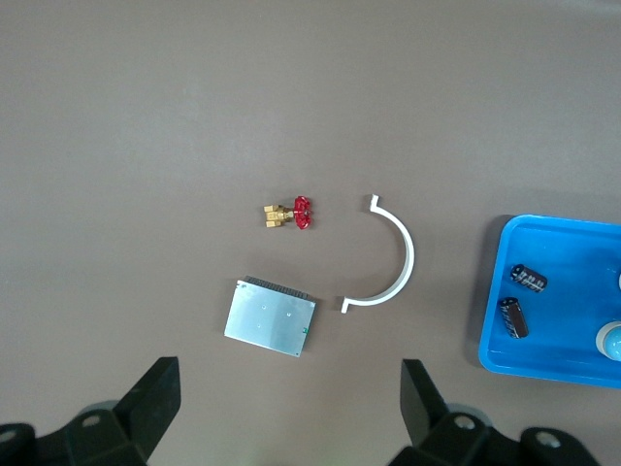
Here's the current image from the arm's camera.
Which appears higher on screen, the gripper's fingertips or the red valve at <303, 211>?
the red valve at <303, 211>
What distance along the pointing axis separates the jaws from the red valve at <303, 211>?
420 millimetres
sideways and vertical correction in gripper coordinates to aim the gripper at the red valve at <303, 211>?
6 millimetres to the left, 65 millimetres up
